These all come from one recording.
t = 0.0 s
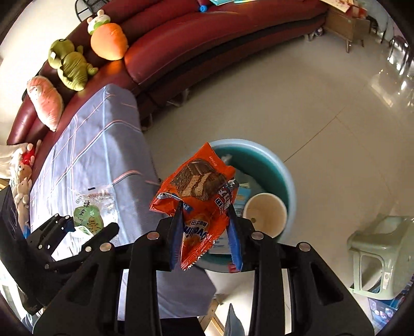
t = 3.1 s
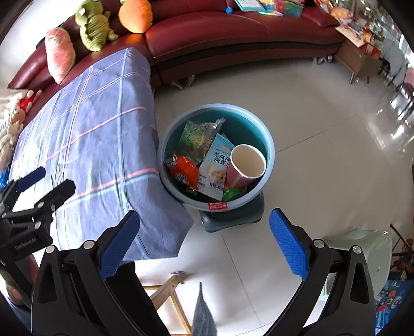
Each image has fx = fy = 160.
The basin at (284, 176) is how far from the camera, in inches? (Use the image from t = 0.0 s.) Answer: 9.0
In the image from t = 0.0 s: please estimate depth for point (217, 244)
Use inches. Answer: 10.5
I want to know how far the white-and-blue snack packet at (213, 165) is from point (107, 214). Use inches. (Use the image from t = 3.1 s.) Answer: 8.7
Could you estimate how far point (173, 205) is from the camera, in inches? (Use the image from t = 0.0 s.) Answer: 4.7
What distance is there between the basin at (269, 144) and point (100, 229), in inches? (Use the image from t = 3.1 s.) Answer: 13.2
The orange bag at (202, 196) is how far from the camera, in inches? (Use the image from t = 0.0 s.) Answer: 4.3
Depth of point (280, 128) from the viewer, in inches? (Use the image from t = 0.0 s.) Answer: 27.9
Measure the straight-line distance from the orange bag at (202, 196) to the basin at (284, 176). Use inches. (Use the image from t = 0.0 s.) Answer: 7.0
